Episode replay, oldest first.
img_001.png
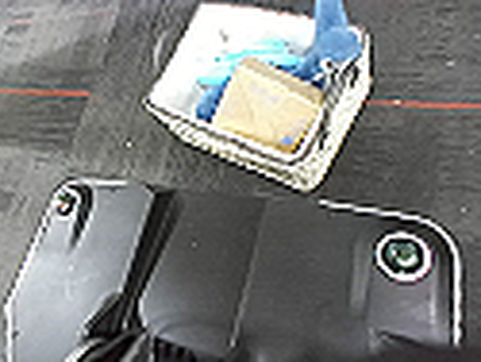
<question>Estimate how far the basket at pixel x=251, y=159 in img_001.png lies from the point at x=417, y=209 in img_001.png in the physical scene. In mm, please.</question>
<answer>324 mm</answer>
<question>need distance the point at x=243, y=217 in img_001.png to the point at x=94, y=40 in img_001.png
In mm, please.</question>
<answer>948 mm</answer>
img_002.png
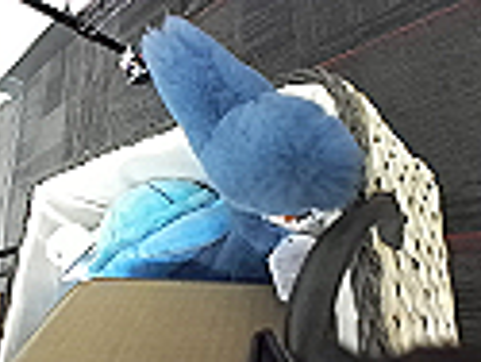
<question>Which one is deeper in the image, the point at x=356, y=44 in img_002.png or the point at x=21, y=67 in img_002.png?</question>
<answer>the point at x=21, y=67 in img_002.png</answer>
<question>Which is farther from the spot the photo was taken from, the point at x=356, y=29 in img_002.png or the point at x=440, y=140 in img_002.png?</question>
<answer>the point at x=356, y=29 in img_002.png</answer>
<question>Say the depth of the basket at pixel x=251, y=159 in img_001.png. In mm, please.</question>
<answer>675 mm</answer>
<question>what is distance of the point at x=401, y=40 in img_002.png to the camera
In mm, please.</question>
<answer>529 mm</answer>
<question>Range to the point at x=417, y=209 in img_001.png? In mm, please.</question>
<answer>667 mm</answer>
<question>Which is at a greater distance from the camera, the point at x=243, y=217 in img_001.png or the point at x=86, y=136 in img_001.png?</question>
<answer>the point at x=86, y=136 in img_001.png</answer>
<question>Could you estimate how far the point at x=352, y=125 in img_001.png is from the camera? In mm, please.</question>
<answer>756 mm</answer>
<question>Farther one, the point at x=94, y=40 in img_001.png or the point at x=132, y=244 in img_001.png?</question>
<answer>the point at x=94, y=40 in img_001.png</answer>
